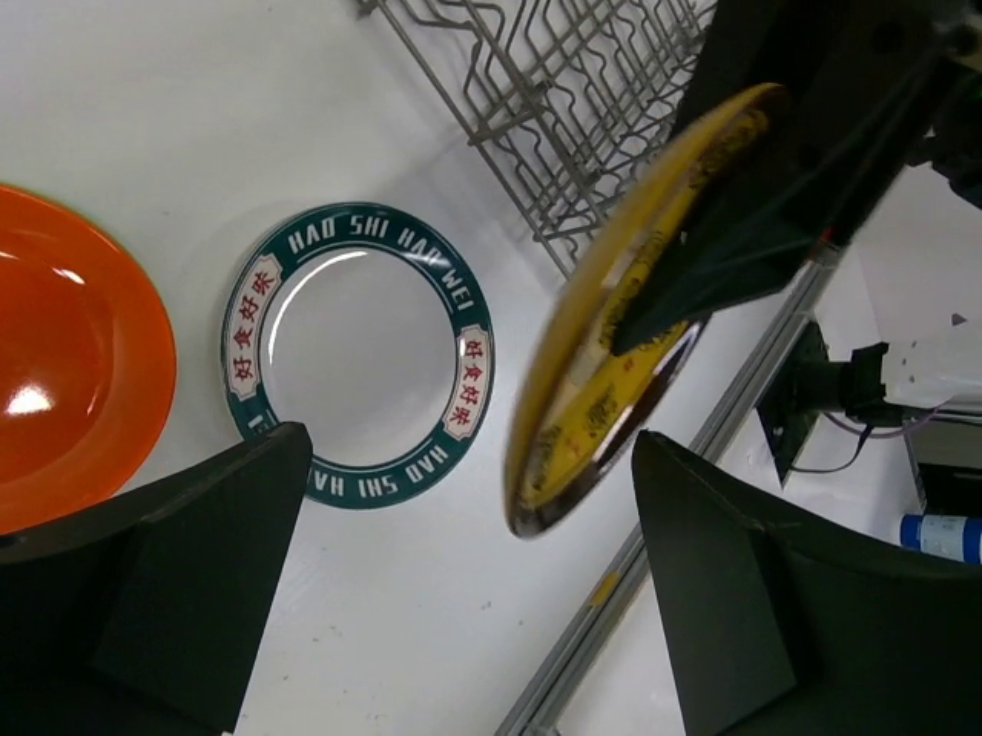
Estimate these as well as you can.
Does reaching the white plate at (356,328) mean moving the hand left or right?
left
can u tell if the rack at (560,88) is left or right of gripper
right
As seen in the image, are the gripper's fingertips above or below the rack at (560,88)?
below
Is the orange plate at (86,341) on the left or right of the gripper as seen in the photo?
left
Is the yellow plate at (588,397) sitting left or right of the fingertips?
right
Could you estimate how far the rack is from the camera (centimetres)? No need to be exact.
48
